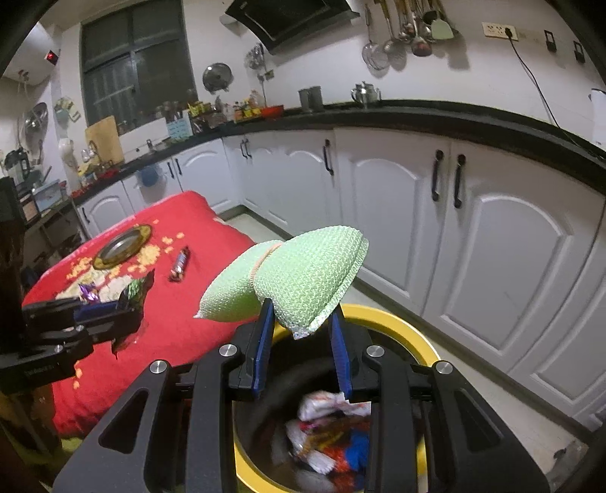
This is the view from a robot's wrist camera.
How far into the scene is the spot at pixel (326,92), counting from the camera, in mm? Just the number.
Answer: 1248
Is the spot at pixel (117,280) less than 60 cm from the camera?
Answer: yes
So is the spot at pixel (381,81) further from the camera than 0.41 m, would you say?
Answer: yes
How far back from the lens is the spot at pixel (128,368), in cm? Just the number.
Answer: 20.2
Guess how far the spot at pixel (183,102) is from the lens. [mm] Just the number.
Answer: 1688
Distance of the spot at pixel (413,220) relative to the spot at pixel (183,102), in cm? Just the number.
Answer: 224.7
